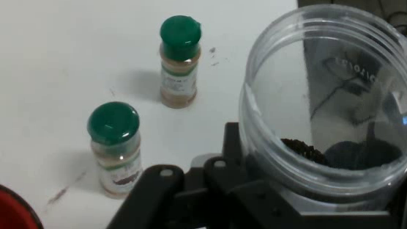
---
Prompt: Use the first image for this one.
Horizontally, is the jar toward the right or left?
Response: Left

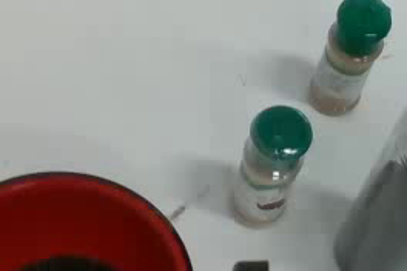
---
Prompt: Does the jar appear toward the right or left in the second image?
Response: Right

